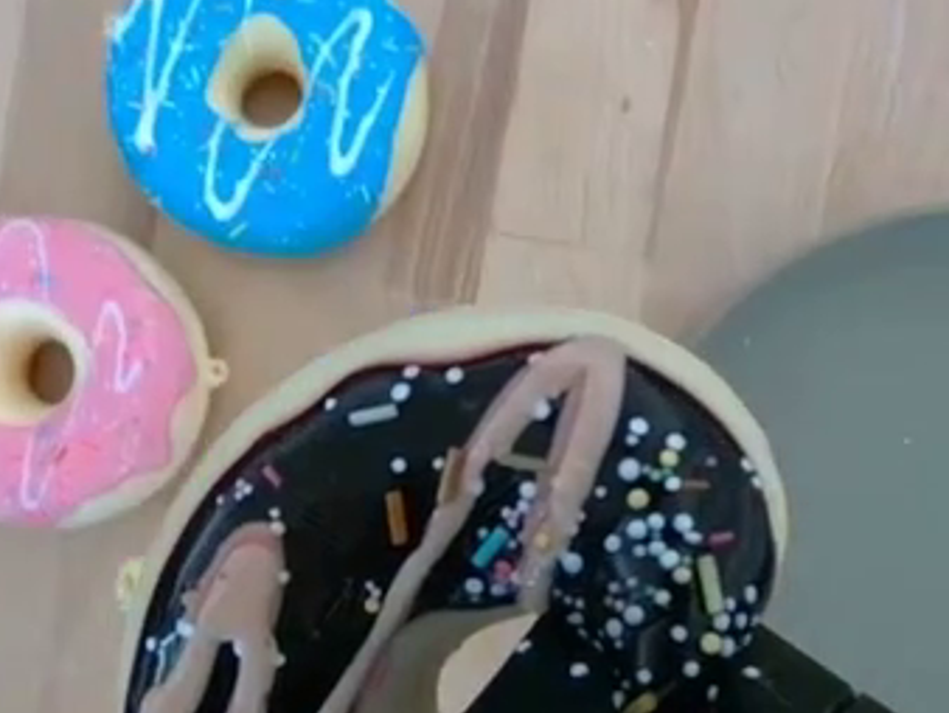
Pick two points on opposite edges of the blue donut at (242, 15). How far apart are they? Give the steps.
Physical size: about 7.9 cm
Edge pixels: (110, 102), (425, 102)
Size in pixels = 425 - 110 = 315 px
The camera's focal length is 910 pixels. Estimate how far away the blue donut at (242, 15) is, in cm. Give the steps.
Distance from the camera = focal length * physical size / size in pixels = 910 * 7.9 / 315 = 22.8 cm
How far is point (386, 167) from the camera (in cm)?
23.3
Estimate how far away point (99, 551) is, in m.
0.261
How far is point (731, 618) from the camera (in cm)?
8.3
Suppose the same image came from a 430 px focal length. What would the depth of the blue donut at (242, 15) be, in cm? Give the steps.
Distance from the camera = focal length * physical size / size in pixels = 430 * 7.9 / 315 = 10.8 cm
